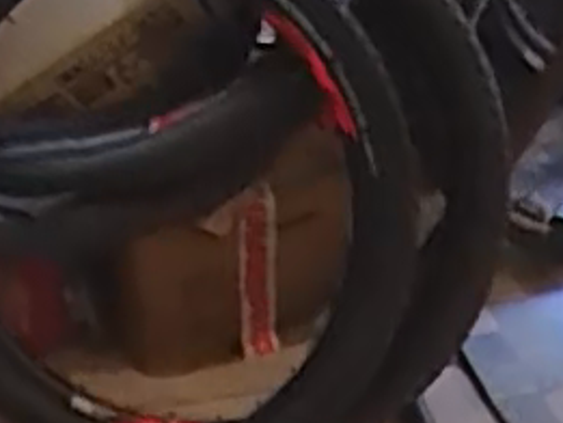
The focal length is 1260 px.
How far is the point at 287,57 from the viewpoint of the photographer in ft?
4.334

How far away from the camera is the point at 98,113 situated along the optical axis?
1431 millimetres

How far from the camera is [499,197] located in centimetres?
133.3

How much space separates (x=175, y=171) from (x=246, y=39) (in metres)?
0.186

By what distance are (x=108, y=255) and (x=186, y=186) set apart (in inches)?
4.59

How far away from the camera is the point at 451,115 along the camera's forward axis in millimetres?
1318

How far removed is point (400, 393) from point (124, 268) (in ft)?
1.139

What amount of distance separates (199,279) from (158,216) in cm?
15.8

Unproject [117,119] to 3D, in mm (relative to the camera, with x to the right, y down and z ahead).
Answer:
(-179, -102, 1431)

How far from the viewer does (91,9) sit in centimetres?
133.3

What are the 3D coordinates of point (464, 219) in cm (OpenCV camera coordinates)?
(20.0, 0.8, 136.1)

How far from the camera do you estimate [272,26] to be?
129.0 centimetres

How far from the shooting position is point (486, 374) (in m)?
1.567

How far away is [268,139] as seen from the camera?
1.505 m

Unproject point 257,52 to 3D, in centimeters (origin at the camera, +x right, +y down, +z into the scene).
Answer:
(-2.3, -16.2, 130.3)

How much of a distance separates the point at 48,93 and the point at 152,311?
31.2cm

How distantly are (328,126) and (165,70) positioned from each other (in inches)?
8.85

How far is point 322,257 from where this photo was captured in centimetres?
156.8
